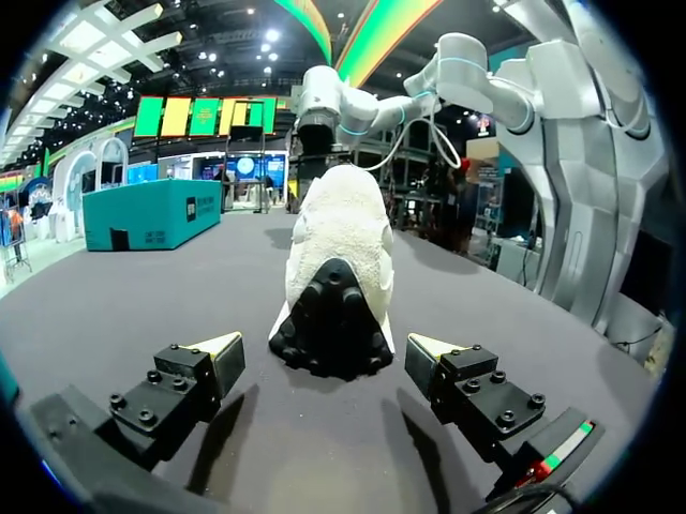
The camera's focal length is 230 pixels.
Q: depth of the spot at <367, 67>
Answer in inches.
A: 144.4 in
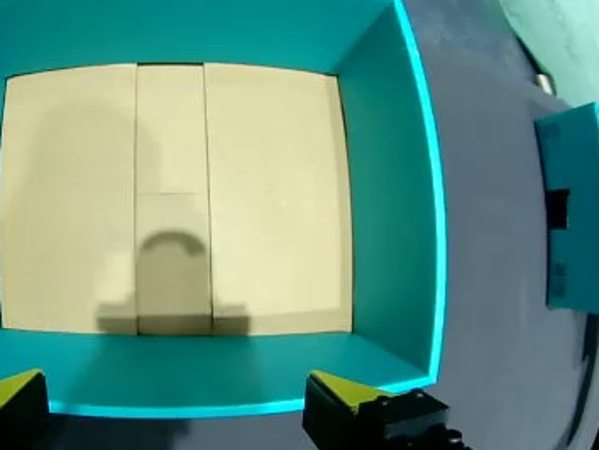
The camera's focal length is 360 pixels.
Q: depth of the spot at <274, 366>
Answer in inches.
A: 10.0 in
